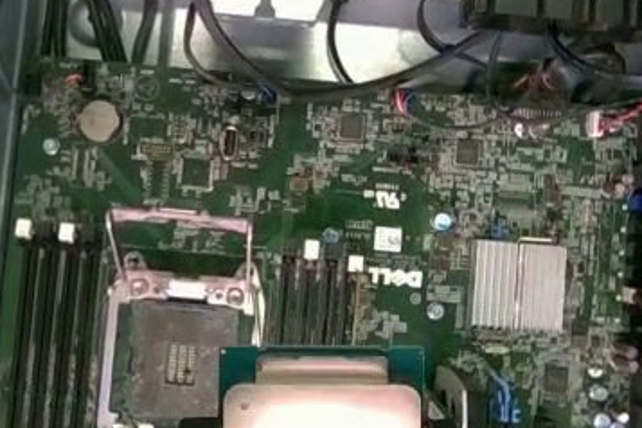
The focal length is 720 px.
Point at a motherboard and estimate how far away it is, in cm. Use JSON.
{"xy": [198, 218], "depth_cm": 34.9}
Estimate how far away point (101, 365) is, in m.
0.343
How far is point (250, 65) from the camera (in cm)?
30.7
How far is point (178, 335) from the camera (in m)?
0.344
